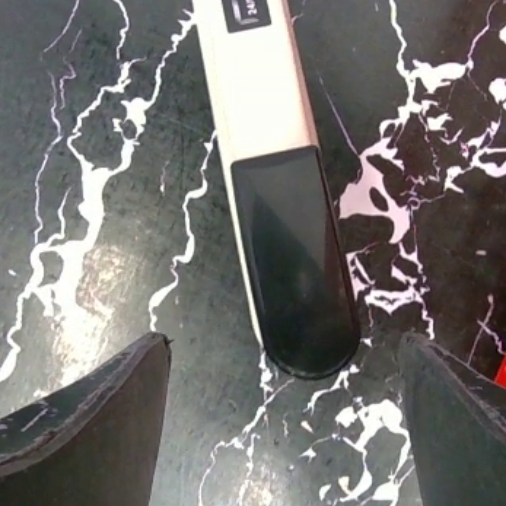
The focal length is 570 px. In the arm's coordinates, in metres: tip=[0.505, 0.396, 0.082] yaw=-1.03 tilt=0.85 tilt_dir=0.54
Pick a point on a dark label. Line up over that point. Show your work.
Dark label: pixel (247, 9)
Spot straight below the gripper: (287, 341)
Error right in the image ≈ -0.011 m
Error up in the image ≈ 0.096 m
Image right, in the arm's axes = (cos(yaw), sin(yaw)) = (cos(-1.03), sin(-1.03)) = (0.515, -0.857)
Image up, in the arm's axes = (-sin(yaw), cos(yaw)) = (0.857, 0.515)
Move = error right × image right + error up × image up = -0.011 × (0.515, -0.857) + 0.096 × (0.857, 0.515) = (0.077, 0.059) m
Goal = tip + move = (0.505, 0.396) + (0.077, 0.059) = (0.582, 0.455) m
Distance to move = √(0.077² + 0.059²) = 0.097 m
Lined up already (within 0.02 m)? 0.097 ≥ 0.02, so no
